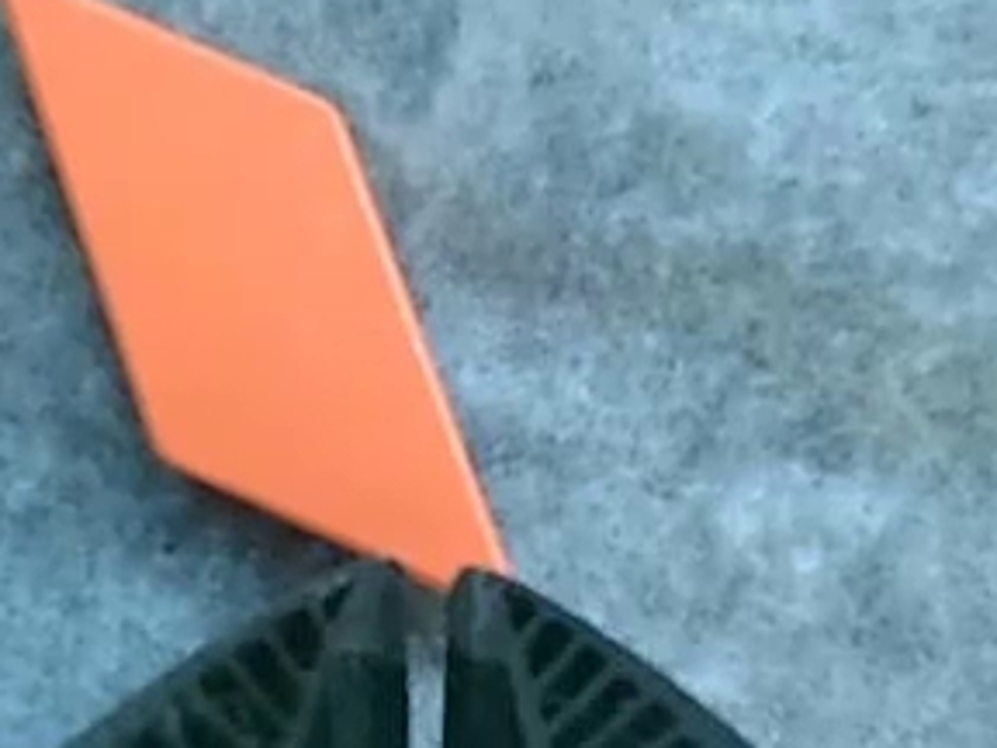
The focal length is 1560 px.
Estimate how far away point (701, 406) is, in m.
0.15
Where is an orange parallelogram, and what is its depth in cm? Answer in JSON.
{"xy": [250, 292], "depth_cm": 13.5}
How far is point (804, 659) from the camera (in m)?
0.14
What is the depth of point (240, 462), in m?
0.13
